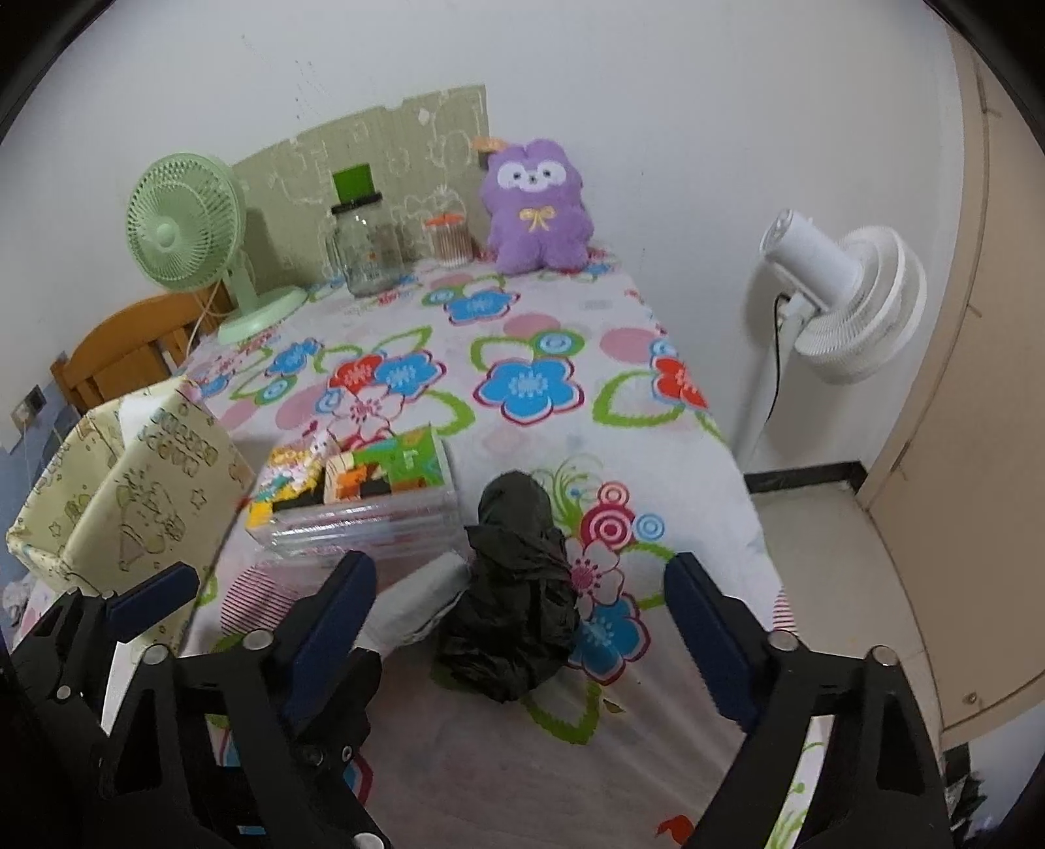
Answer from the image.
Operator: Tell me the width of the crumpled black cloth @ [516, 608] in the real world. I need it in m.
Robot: 0.044
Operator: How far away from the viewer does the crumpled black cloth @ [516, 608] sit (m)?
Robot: 0.145
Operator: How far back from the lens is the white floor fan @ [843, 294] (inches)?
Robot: 16.4
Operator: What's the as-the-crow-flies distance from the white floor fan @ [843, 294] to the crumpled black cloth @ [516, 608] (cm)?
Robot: 61.9
